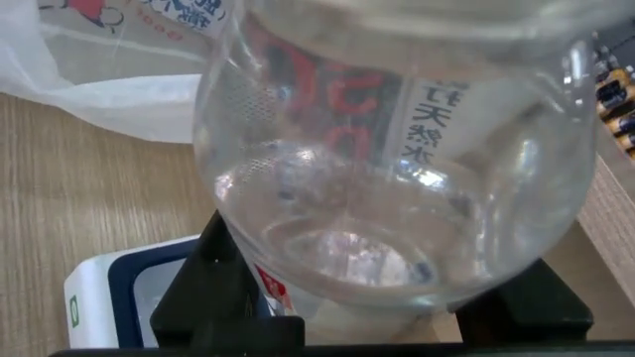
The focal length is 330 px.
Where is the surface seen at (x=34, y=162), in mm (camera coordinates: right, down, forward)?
(-219, -12, 251)

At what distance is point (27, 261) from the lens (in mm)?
221

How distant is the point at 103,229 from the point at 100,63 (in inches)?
6.64

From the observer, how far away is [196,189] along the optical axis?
1.069ft

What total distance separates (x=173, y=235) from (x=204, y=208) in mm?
43

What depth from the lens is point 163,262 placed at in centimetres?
22.0

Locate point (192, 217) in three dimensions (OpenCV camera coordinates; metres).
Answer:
(-0.117, 0.039, 0.308)

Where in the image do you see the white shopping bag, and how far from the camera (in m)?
(99, 59), 0.318 m

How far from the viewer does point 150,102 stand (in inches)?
9.73

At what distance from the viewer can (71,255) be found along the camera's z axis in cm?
23.7

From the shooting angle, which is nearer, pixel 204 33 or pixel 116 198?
pixel 116 198

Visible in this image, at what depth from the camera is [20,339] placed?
20.2 cm

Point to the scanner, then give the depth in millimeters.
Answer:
(130,297), 199 millimeters

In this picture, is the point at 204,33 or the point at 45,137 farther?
the point at 204,33

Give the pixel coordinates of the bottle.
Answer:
[398,149]

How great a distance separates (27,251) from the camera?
0.734ft

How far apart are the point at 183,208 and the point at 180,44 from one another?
0.704 feet

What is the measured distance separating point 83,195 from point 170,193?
0.222ft

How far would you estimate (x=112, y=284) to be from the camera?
0.645ft
